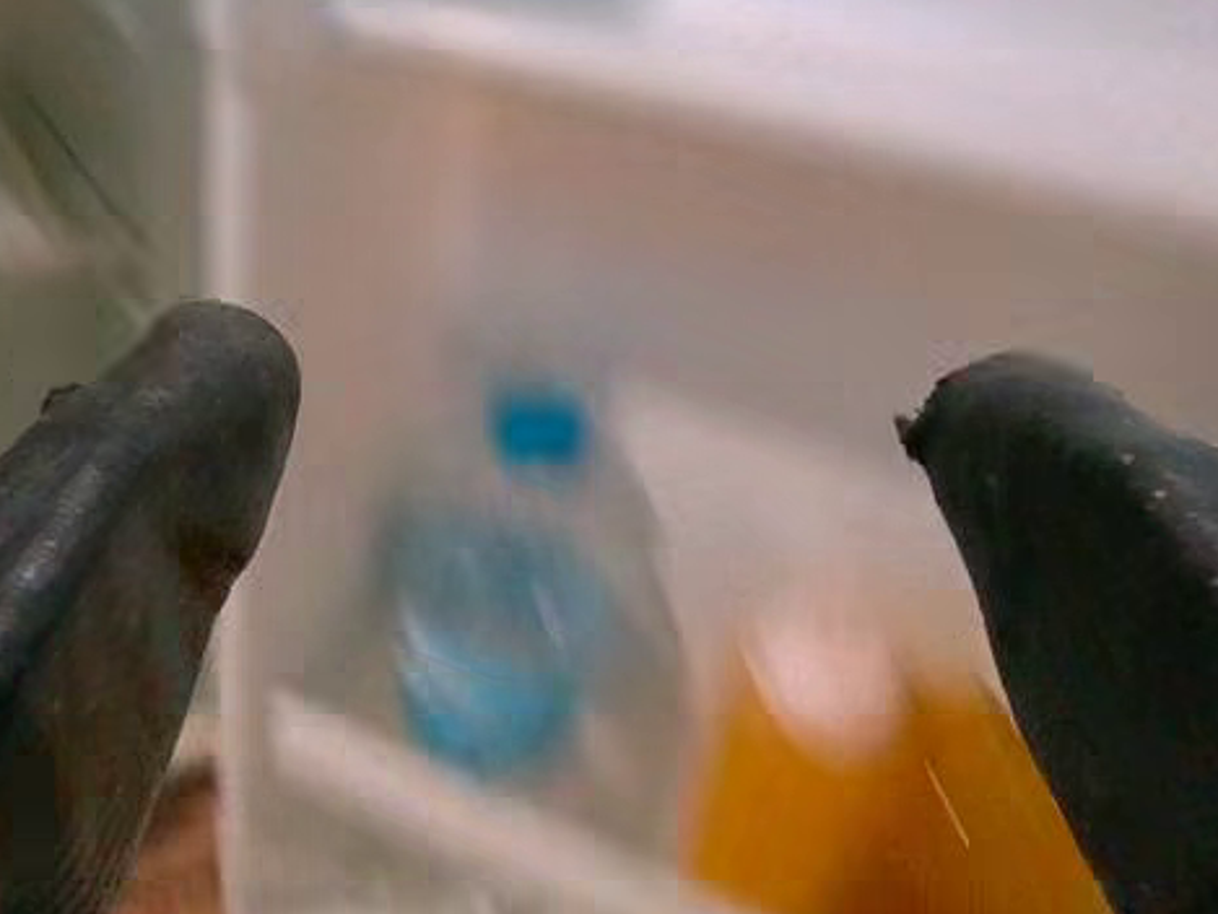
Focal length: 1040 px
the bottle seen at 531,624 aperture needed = 7.7 cm
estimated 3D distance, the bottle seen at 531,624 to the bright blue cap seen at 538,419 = 6.0 cm
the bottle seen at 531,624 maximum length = 12.2 cm
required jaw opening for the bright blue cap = 2.7 cm
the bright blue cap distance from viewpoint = 28.2 cm
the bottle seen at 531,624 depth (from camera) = 29.3 cm
